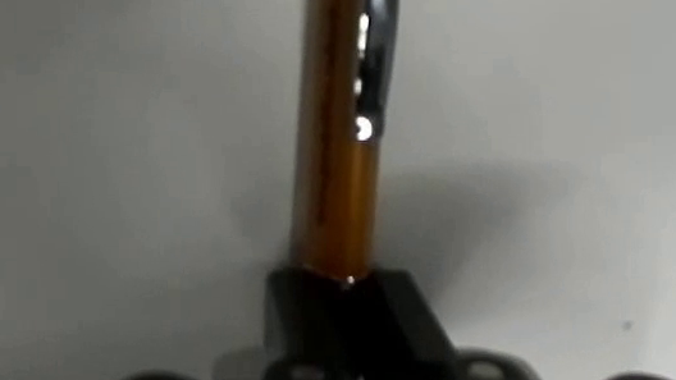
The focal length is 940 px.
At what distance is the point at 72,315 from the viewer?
0.166 m

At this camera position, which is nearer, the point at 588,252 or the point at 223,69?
the point at 223,69

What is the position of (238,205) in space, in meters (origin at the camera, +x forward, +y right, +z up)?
(0.168, -0.018, -0.003)

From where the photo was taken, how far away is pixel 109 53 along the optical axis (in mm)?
153

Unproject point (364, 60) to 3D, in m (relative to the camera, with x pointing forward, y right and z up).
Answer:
(0.155, 0.004, 0.021)

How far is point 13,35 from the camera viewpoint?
148 millimetres

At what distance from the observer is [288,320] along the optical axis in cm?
14.8

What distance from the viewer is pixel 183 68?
0.158 meters

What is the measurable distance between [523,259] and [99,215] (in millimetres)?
81

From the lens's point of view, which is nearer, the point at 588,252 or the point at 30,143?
the point at 30,143

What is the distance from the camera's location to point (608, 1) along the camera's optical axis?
0.176 metres

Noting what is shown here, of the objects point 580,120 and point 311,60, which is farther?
point 580,120

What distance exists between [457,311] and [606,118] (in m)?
0.045

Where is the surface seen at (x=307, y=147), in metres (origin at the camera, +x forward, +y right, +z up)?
(0.163, -0.005, 0.007)

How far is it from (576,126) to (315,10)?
0.184 feet

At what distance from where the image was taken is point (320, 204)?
0.534ft

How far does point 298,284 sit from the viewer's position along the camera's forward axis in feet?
0.524

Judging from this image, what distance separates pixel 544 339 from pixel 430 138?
0.050 m

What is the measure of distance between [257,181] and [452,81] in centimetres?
3.8

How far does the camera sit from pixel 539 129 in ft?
0.592

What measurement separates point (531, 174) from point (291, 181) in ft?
0.149
